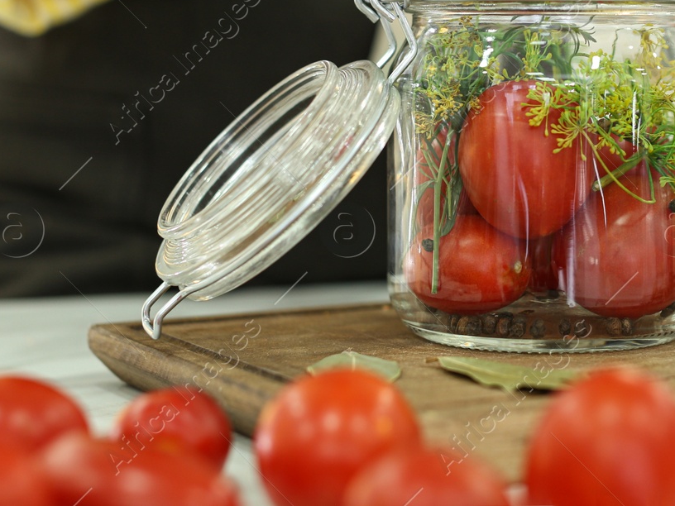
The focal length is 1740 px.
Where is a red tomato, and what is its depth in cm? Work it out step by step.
Pixel: (519, 165)
Endpoints: (483, 93), (552, 232)
Span in the image = √((552 − 483)² + (232 − 93)²) = 155 px
True span ≈ 5.1 cm
Distance from the camera = focal length × true span / span in the image = 1740 × 5.1 / 155 = 57.3 cm
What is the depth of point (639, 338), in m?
0.58
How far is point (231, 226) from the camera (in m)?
0.56
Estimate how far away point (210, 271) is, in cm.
56.3
